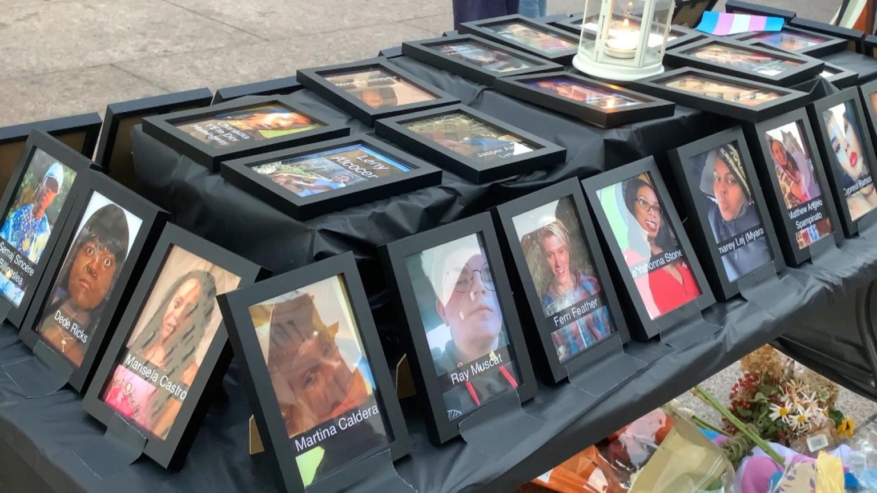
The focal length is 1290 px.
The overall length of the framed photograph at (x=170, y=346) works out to 0.18 m.
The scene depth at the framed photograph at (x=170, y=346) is 1.05 m.
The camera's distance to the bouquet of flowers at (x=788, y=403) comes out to 1.66 m.
